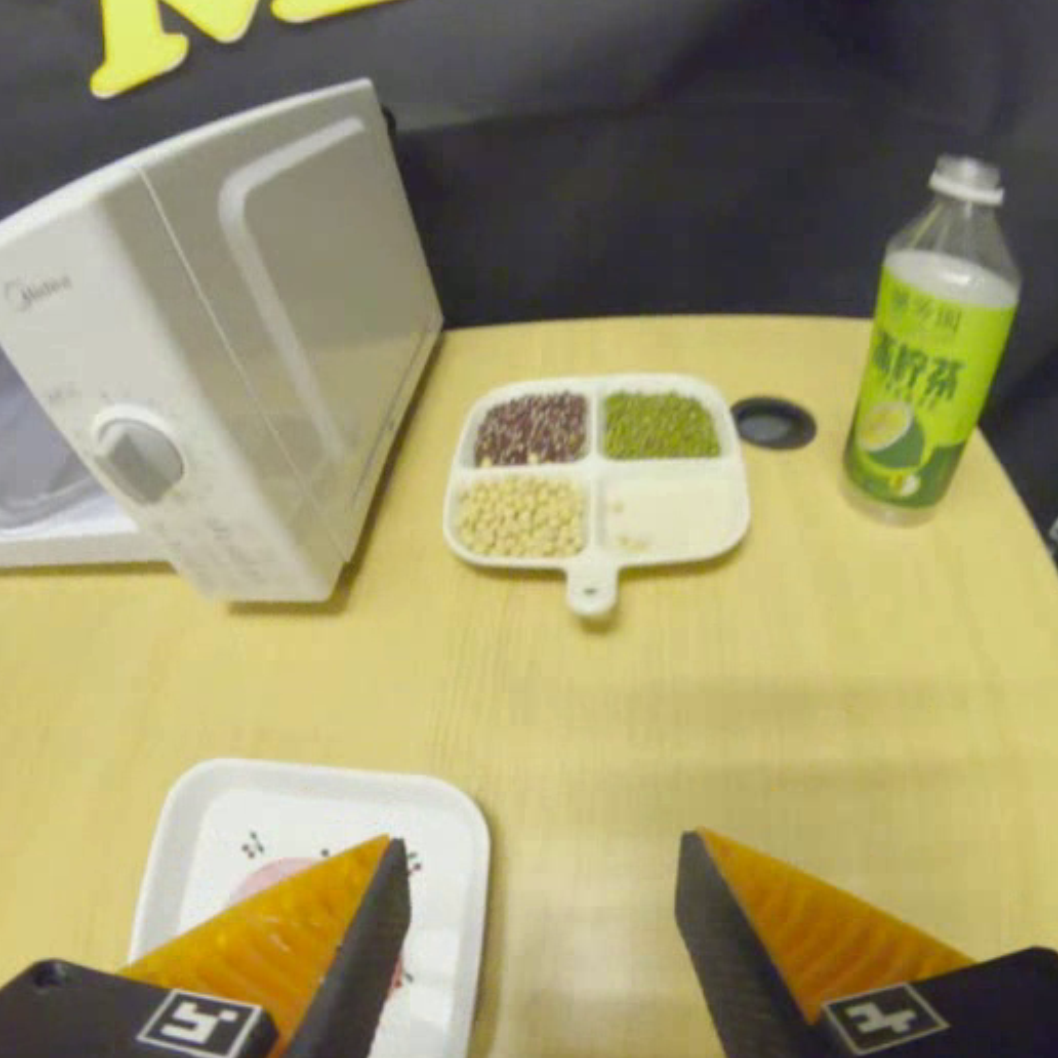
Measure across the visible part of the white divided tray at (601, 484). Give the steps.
Real size: about 16.4 cm
Opposite edges: (444, 505), (749, 487)
Size in pixels = sqrt((749 - 444)^2 + (505 - 487)^2) = 306 px
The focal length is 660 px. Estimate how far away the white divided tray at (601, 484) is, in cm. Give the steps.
Depth = focal length * real size / size in pixels = 660 * 16.4 / 306 = 35.4 cm
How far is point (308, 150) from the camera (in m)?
0.26
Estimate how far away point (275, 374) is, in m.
0.26
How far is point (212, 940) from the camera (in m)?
0.09
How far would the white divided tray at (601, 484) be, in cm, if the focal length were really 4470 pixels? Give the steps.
Depth = focal length * real size / size in pixels = 4470 * 16.4 / 306 = 239.6 cm
